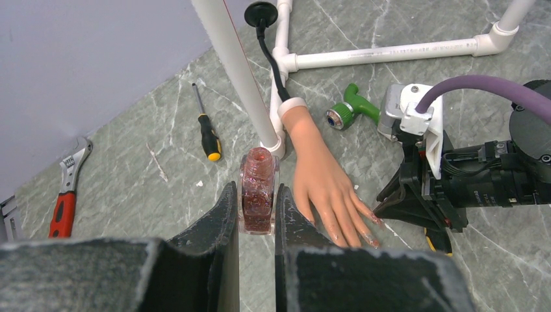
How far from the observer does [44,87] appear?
49.0cm

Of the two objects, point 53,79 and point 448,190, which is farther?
point 53,79

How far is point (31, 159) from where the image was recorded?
0.560 m

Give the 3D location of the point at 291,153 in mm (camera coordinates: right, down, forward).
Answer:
(28, -7, 469)

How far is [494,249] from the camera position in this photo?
1.154ft

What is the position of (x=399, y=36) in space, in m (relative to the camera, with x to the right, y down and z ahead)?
(0.237, -0.230, 0.530)

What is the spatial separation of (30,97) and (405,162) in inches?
23.91

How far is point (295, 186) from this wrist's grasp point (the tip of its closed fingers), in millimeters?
257

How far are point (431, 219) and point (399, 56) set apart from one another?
31.4 centimetres

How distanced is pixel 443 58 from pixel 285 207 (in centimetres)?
51.6

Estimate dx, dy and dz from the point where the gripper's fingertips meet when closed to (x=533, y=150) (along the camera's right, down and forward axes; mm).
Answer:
(164, -22, 20)

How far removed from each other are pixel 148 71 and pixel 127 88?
0.181 ft

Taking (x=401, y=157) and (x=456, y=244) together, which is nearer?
(x=456, y=244)

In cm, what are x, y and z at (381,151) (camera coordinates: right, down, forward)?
(16.8, -0.9, 44.0)

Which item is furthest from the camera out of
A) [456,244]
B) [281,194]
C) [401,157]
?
[401,157]

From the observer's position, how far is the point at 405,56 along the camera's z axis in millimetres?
488

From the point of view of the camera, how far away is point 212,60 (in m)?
0.612

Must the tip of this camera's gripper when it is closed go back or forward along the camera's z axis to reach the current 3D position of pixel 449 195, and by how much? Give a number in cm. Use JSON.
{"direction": "forward", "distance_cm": 10.0}

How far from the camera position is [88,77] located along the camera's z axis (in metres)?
0.521

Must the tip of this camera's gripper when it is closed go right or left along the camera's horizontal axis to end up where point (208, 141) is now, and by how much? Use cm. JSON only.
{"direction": "left", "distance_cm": 10.9}

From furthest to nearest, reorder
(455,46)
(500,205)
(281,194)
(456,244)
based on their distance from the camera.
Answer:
1. (455,46)
2. (456,244)
3. (500,205)
4. (281,194)

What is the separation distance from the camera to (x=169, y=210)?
47.7 cm

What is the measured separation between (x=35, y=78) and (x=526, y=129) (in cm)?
65.2

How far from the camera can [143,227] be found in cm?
47.3

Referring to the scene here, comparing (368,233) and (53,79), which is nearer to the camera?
(368,233)

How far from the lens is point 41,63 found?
464 mm

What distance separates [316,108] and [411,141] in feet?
0.940
